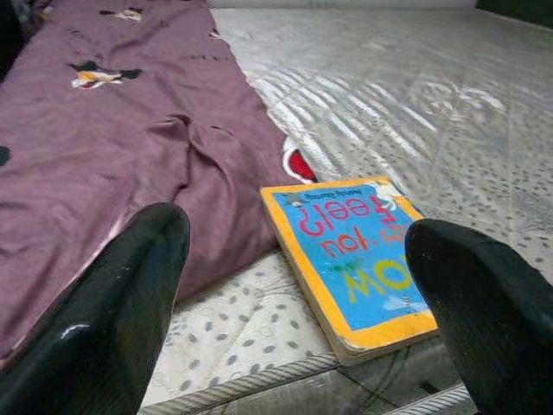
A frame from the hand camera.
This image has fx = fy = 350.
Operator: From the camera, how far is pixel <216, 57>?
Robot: Somewhere near 741 mm.
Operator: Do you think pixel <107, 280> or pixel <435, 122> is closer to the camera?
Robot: Closer: pixel <107, 280>
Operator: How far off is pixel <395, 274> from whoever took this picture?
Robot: It's roughly 292 mm from the lens.
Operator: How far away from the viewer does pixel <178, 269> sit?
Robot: It's roughly 96 mm from the lens.
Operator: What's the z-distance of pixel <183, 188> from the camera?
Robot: The camera is 296 mm from pixel <183, 188>.
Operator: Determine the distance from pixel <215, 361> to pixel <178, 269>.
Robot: Looks like 167 mm.
